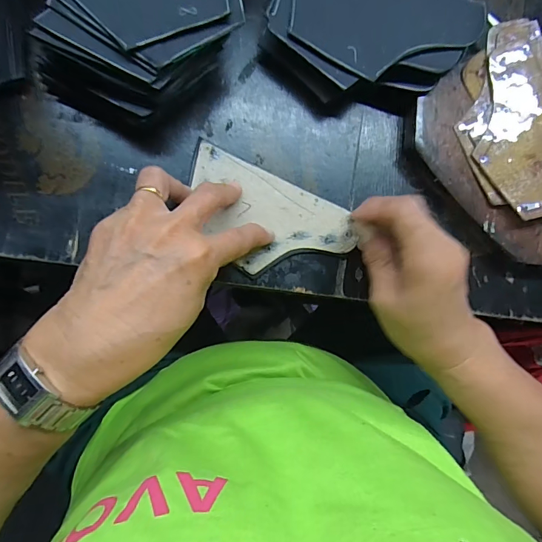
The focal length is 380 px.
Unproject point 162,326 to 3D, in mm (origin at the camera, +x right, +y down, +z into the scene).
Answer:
(-58, 30, 205)

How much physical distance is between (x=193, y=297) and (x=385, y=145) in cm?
20.9

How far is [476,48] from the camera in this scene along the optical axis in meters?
0.305

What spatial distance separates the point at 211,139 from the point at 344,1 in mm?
141

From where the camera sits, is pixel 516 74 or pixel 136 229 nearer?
pixel 136 229

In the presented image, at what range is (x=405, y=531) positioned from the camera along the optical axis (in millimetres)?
176

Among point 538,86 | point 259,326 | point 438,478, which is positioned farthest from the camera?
point 259,326

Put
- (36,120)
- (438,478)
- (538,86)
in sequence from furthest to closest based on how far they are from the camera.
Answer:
(538,86)
(36,120)
(438,478)

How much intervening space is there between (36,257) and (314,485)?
23.7 centimetres

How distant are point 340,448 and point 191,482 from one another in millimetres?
85

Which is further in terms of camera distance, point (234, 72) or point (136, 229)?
point (234, 72)

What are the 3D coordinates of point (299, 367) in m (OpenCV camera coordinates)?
(0.026, 0.086, 0.339)

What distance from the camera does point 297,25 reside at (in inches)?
10.73

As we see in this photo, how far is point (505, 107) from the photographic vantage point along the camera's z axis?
0.988 feet

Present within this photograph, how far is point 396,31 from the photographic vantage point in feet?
0.924

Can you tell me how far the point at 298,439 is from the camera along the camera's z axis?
23.1cm

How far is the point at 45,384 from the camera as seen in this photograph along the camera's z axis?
18.7 centimetres

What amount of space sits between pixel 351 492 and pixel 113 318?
15.3 cm

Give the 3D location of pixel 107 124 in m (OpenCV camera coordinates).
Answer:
(-0.120, -0.107, 0.277)

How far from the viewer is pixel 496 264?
32.9 centimetres

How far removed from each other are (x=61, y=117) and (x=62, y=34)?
0.061 m

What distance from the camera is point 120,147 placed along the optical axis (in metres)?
0.280

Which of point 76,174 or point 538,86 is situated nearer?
point 76,174
